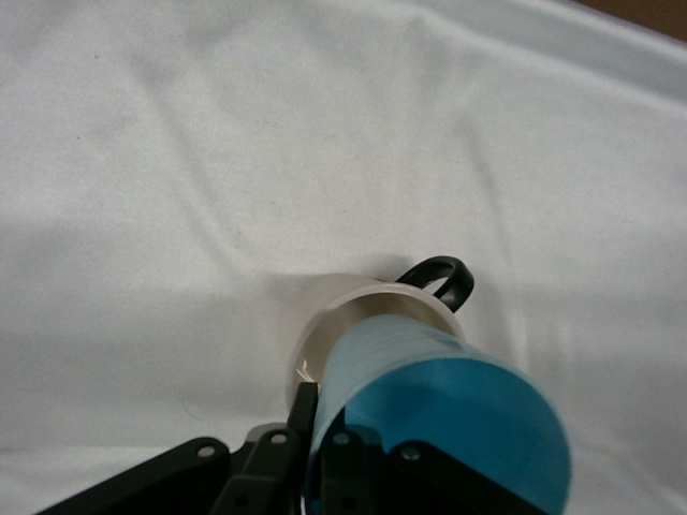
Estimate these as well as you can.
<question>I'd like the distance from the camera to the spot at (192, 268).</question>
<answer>It's about 25.8 centimeters away.</answer>
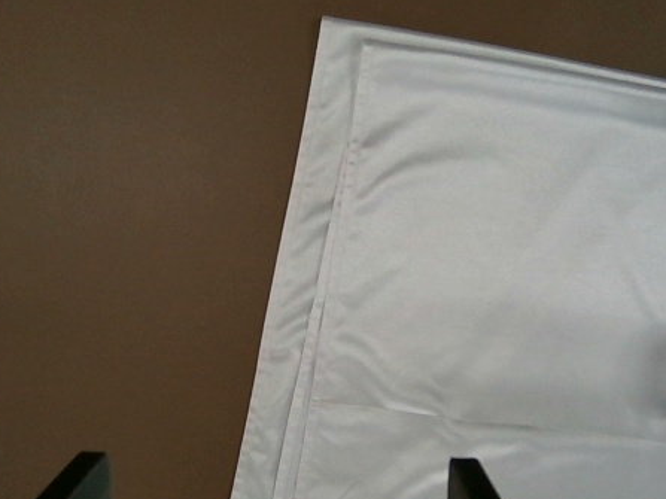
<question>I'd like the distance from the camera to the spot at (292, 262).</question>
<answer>It's about 56.9 centimeters away.</answer>
